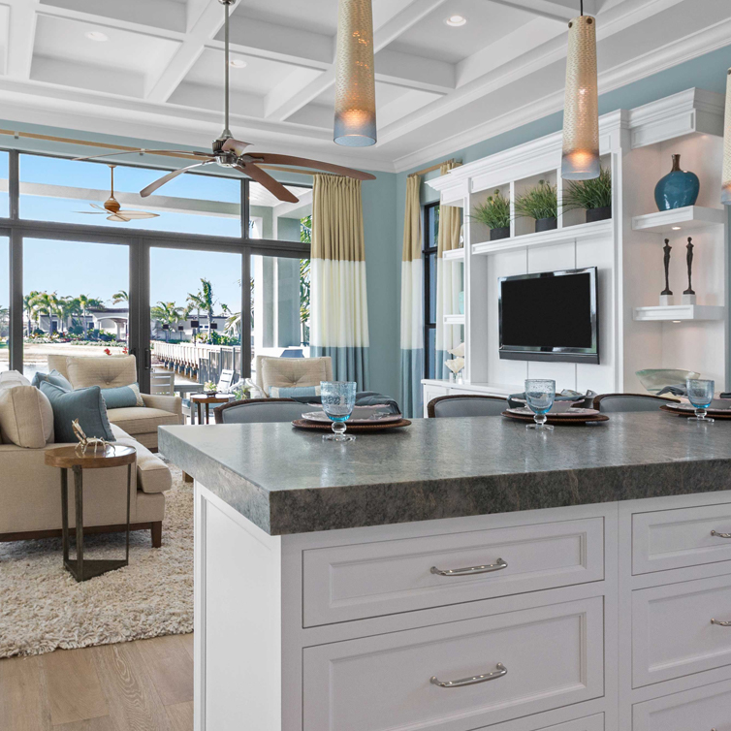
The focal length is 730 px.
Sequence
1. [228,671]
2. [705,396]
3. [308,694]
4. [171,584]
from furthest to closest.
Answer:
[171,584] > [705,396] > [228,671] > [308,694]

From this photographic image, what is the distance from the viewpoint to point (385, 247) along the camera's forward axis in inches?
317

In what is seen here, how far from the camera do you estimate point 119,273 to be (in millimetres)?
6977

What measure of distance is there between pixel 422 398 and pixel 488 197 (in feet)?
6.92

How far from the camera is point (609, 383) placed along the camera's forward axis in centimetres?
512

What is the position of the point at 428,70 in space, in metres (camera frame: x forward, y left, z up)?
(5.81, -0.46, 2.23)

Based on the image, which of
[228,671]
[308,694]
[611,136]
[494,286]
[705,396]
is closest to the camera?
[308,694]

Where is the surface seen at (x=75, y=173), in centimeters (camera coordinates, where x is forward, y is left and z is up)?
(672, 265, 175)

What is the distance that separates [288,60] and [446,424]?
13.4ft

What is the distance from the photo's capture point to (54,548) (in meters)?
3.50

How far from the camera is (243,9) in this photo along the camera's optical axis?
16.2ft

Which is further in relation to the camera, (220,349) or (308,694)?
(220,349)

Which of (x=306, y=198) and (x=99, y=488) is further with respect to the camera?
(x=306, y=198)

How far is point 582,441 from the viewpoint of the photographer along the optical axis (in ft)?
5.36

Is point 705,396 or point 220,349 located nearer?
point 705,396

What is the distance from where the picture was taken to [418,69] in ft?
18.9

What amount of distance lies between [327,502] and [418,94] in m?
5.79

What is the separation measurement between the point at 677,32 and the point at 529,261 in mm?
1803

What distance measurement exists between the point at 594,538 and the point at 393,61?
197 inches

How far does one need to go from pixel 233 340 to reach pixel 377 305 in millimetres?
1604

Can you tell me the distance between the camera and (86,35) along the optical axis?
205 inches

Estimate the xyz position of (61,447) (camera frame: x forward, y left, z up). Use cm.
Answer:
(322, 137, -37)

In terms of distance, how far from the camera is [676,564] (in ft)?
4.62
